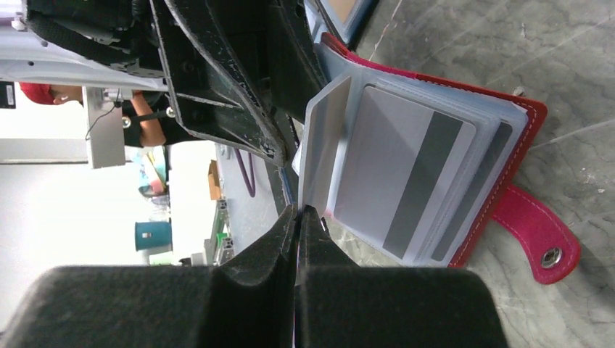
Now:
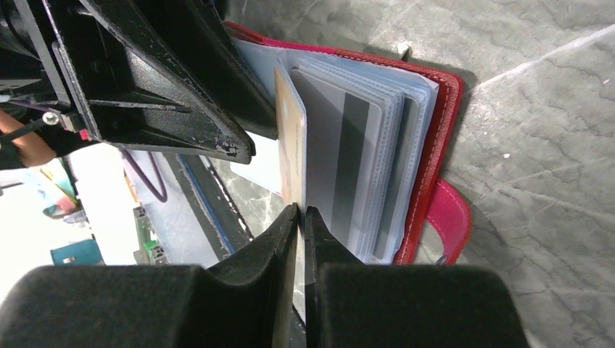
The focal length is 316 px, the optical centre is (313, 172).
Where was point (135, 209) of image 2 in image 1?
[218, 201]
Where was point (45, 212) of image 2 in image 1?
[140, 189]
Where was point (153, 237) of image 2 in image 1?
[225, 230]
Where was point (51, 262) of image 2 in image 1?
[132, 233]
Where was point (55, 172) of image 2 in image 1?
[157, 158]
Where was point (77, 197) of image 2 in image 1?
[167, 183]
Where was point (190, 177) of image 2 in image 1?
[283, 179]
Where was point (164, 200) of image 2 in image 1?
[253, 196]
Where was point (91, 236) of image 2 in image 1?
[168, 220]
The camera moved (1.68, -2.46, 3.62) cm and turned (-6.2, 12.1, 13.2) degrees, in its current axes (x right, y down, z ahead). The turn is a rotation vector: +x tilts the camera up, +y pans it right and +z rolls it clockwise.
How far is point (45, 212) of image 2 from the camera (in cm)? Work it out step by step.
Match in image 1: (140, 189)
Lens distortion: small
With the camera's turn undone = (140, 189) rotated by (6.2, -12.1, -13.2) degrees = (49, 208)
Shift in x = 49 - 45 = 4 px, too small to triangulate
Depth by eye: about 249.4 cm
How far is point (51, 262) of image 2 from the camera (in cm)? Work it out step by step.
Match in image 1: (132, 233)
Lens distortion: small
With the camera's turn undone = (132, 233) rotated by (6.2, -12.1, -13.2) degrees = (55, 258)
Shift in x = 55 - 51 = 4 px, too small to triangulate
Depth by eye: about 227.0 cm
